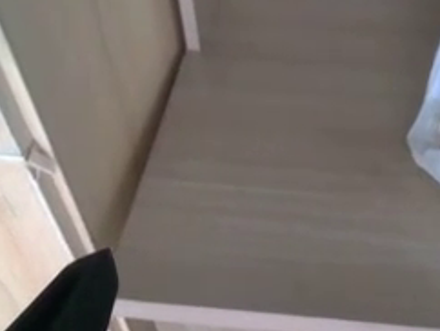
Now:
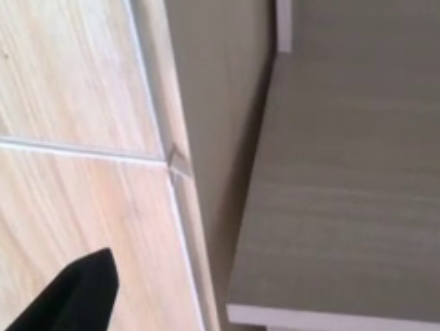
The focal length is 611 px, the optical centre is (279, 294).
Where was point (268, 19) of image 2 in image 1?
[169, 18]
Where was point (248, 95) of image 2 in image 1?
[144, 93]
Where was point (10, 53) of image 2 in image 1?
out of view
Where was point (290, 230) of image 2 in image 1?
[175, 225]
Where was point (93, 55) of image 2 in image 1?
out of view
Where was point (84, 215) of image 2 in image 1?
out of view
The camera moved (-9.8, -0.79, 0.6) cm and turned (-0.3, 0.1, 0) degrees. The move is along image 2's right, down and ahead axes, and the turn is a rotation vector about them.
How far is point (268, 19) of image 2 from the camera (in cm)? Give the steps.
In image 1: (169, 18)
Lens distortion: small
Without the rotation = (169, 18) rotated by (0.3, -0.1, 0) degrees = (168, 14)
Shift in x = 168 − 268 = -100 px
Pixels from centre = 168 − 279 = -111 px
Depth = (focal length × move right − pixels from centre × move ahead) ÷ shift = (611 × (-9.8) − (-111) × 0.6) ÷ (-100) = (-5987.8 − (-66.6)) ÷ (-100) = -5921.2 ÷ (-100) = 59.2 cm
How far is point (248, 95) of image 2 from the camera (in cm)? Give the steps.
In image 1: (144, 93)
Lens distortion: small
Without the rotation = (144, 93) rotated by (0.3, -0.1, 0) degrees = (143, 89)
Shift in x = 143 − 248 = -105 px
Pixels from centre = 143 − 279 = -136 px
Depth = (focal length × move right − pixels from centre × move ahead) ÷ shift = (611 × (-9.8) − (-136) × 0.6) ÷ (-105) = (-5987.8 − (-81.6)) ÷ (-105) = -5906.2 ÷ (-105) = 56.2 cm
